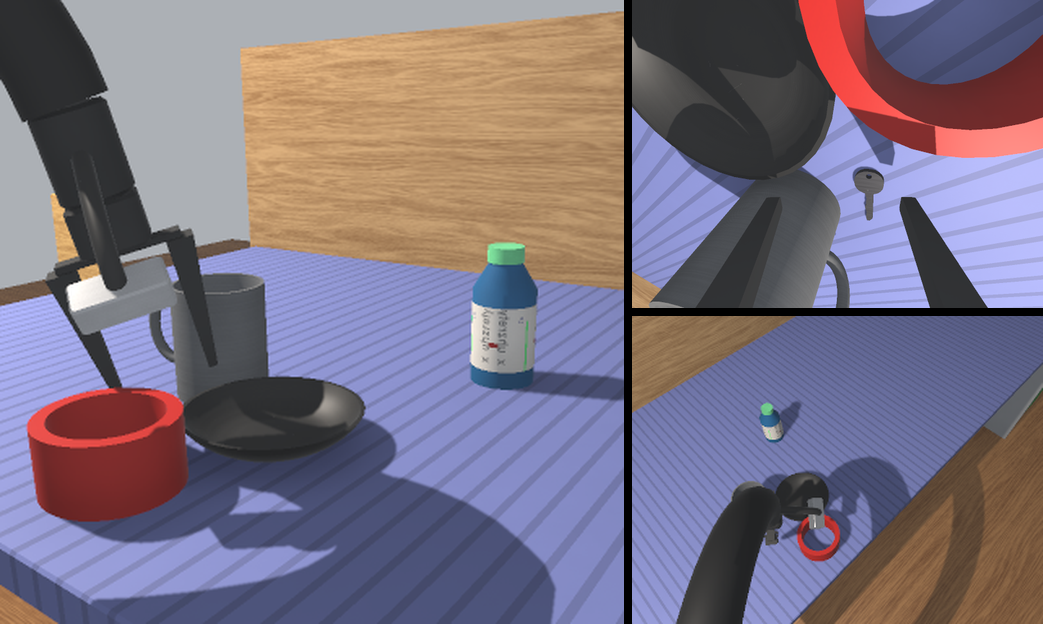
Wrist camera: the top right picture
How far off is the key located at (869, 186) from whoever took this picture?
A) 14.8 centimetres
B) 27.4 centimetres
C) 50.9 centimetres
A
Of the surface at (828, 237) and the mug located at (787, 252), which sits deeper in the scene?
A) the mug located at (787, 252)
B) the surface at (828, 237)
B
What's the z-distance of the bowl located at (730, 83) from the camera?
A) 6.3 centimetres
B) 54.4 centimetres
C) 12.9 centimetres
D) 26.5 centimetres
C
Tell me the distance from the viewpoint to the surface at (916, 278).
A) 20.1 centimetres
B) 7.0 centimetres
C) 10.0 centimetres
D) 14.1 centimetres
A
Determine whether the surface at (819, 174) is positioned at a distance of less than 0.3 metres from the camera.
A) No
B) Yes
B
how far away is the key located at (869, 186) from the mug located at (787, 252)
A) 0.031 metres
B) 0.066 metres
B
